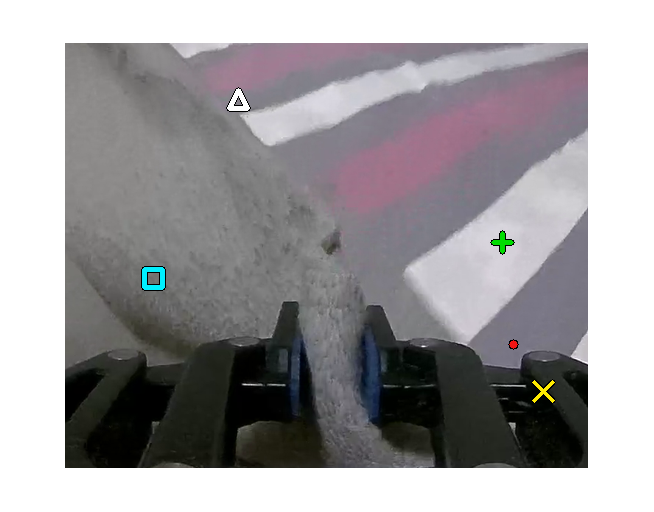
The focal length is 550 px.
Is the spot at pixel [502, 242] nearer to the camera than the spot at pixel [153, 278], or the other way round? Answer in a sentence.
It's the spot at pixel [153, 278].

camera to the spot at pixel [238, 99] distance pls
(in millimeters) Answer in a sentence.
It's 423 mm away.

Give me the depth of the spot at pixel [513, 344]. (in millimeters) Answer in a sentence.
The camera is 250 mm from the spot at pixel [513, 344].

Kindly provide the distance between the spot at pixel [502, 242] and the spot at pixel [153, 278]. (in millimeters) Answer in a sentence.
The distance is about 220 mm.

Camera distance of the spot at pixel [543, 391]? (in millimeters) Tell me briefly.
Roughly 78 mm.

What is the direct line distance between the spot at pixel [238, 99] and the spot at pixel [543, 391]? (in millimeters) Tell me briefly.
Looks like 390 mm.

